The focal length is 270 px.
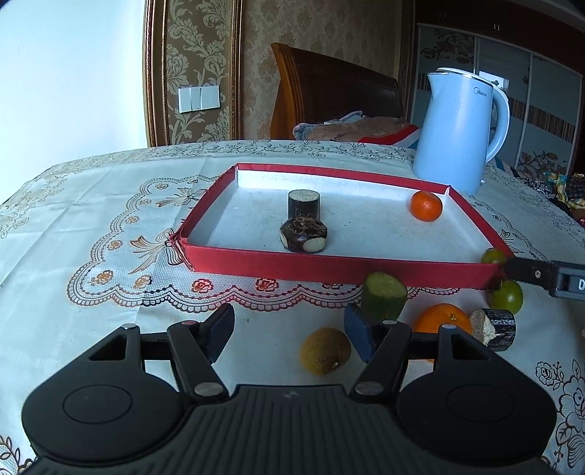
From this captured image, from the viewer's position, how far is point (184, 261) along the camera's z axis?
215 mm

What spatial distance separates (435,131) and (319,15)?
52.87 inches

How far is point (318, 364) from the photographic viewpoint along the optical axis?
0.472ft

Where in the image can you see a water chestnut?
(304, 236)

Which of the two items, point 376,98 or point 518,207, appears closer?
point 518,207

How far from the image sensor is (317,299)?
0.210 m

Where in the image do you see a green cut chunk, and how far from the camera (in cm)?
(384, 296), 17.6 cm

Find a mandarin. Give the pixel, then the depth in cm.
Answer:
(426, 206), 30.7 cm

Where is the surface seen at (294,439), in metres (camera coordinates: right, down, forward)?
(0.001, 0.039, 0.044)

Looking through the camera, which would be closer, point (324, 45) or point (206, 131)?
point (206, 131)

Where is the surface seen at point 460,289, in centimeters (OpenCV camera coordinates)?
(16.3, 4.4, 22.1)

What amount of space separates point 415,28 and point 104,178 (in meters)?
3.975

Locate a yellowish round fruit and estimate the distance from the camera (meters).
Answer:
[324,351], 0.147 meters

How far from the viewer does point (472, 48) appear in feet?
7.218

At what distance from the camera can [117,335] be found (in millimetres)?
81

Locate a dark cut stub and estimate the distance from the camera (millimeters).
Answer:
(497,327), 144 millimeters

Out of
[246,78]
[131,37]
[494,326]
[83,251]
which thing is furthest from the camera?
[246,78]

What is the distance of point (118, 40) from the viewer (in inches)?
21.60

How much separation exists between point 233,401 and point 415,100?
4012 millimetres

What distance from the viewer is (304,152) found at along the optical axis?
0.551 m

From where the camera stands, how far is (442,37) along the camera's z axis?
238.1 cm

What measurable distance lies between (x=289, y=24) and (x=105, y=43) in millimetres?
919

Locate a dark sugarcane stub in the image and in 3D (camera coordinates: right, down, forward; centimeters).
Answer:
(304, 203), at (1.4, -3.9, 26.9)
